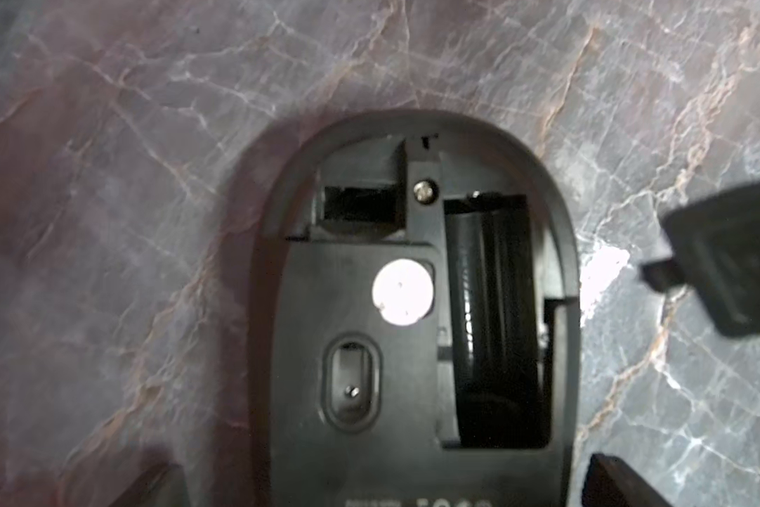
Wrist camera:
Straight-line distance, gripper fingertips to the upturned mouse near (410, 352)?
3.5 centimetres
